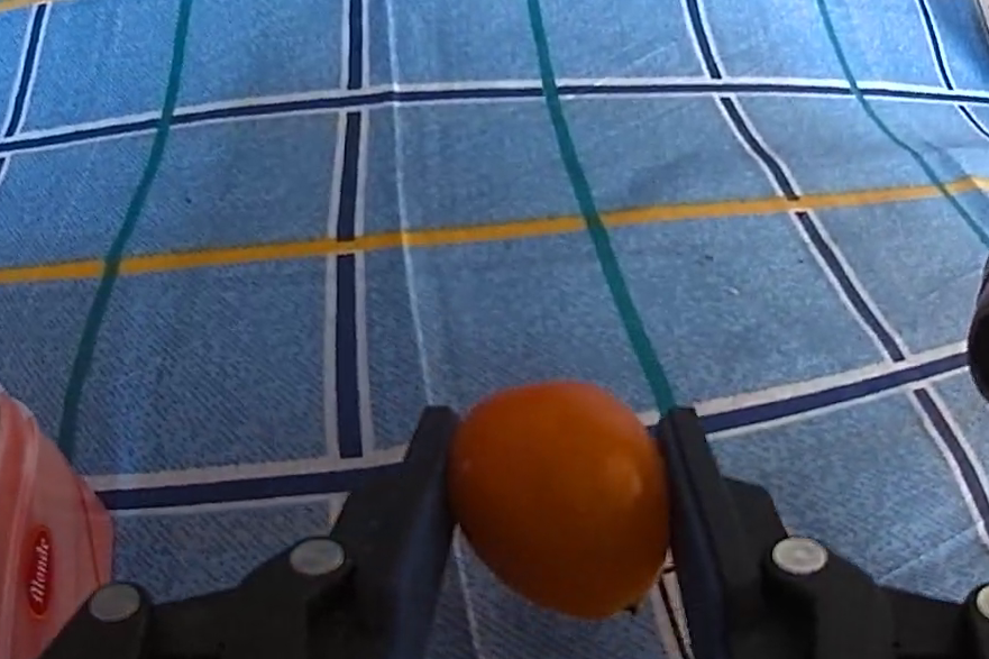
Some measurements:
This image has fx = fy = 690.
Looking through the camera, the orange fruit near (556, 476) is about ten centimetres away.
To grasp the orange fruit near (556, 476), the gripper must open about three centimetres.
